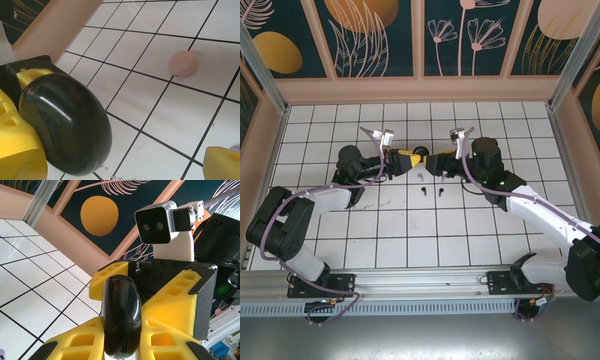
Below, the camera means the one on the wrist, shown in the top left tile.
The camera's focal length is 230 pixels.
object width the matte pink disc located at (183,62): 52 mm
the matte pink disc located at (183,62) depth value: 390 mm
